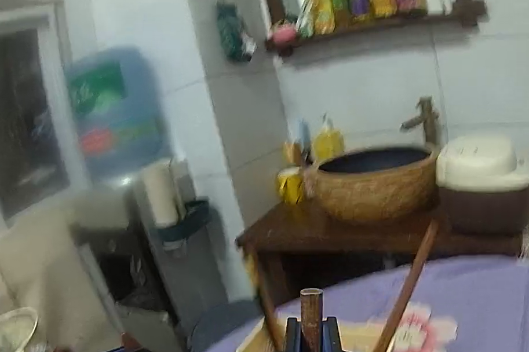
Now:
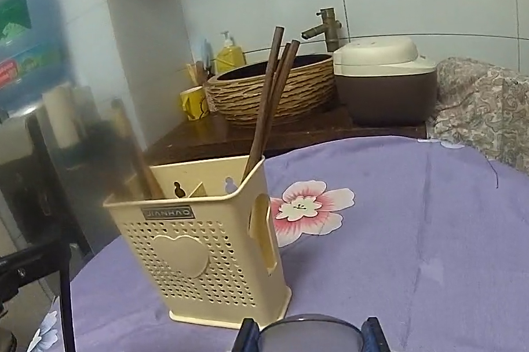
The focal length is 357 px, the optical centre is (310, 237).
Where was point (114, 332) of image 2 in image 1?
out of view
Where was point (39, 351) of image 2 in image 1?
out of view
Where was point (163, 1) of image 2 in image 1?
[260, 77]
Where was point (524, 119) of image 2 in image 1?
out of view
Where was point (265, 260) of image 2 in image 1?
out of view
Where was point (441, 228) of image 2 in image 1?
out of view
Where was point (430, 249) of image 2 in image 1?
out of view
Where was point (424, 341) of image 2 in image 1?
out of view
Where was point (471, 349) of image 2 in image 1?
out of view
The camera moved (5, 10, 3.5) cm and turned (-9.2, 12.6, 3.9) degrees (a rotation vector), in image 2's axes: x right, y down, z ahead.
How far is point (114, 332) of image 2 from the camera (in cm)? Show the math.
In image 1: out of view, so can't triangulate
Depth ≈ 35.6 cm
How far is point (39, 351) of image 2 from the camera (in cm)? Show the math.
In image 1: out of view, so can't triangulate
Depth ≈ 33.9 cm
